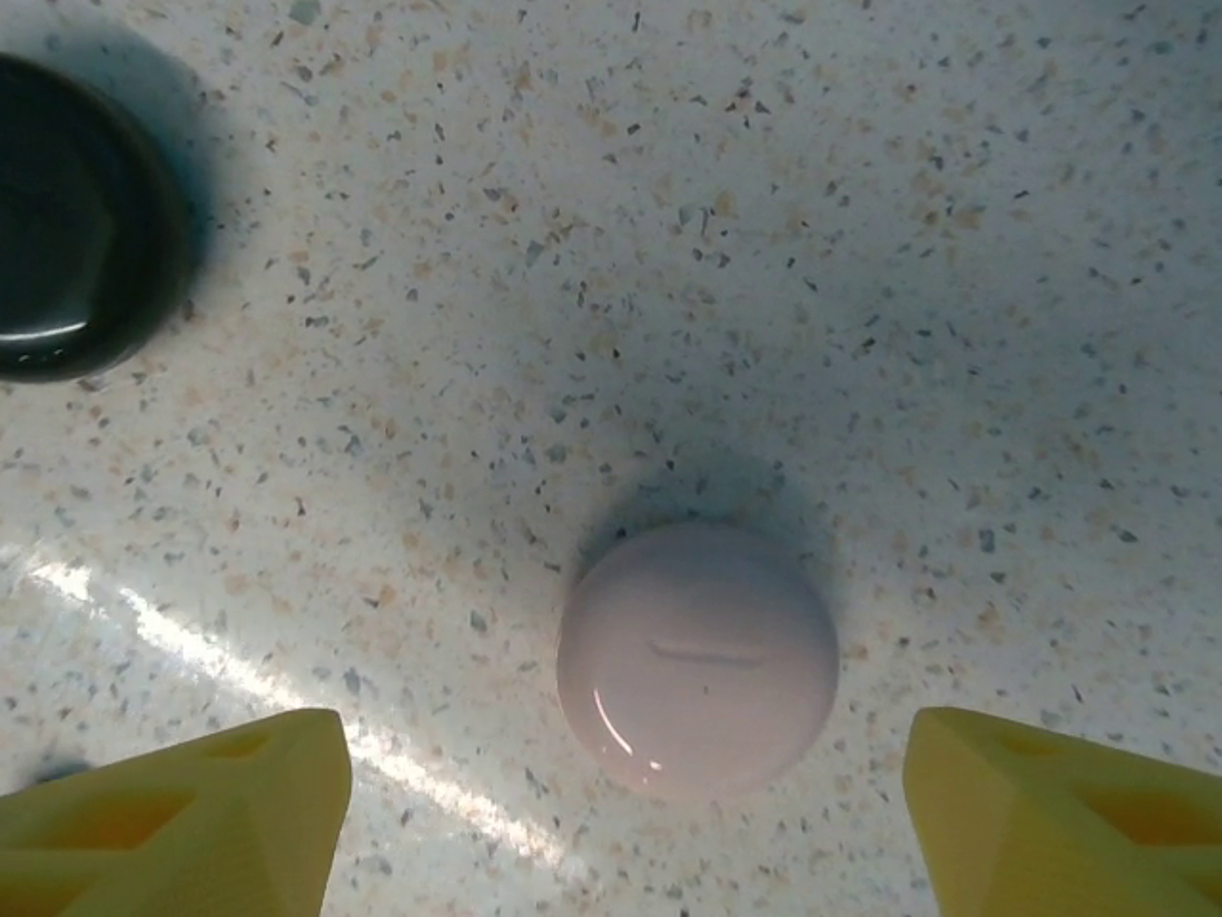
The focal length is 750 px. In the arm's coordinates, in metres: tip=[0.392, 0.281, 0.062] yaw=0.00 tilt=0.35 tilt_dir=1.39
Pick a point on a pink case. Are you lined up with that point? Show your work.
Pink case: at (699, 660)
Spot straight below the gripper: (611, 656)
Gap right in the picture ≈ 0.014 m
Gap up in the picture ≈ -0.001 m
Picture right, in the arm's axes = (cos(yaw), sin(yaw)) = (cos(0.00), sin(0.00)) = (1.000, 0.000)
Picture up, in the arm's axes = (-sin(yaw), cos(yaw)) = (0.000, 1.000)
Move = gap right × picture right + gap up × picture up = 0.014 × (1.000, 0.000) + (-0.001) × (0.000, 1.000) = (0.014, -0.001) m
Target = tip + move = (0.392, 0.281) + (0.014, -0.001) = (0.406, 0.280) m
Length of the move = √(0.014² + (-0.001)²) = 0.014 m
Lined up (within 0.02 m)? 0.014 < 0.02, so yes
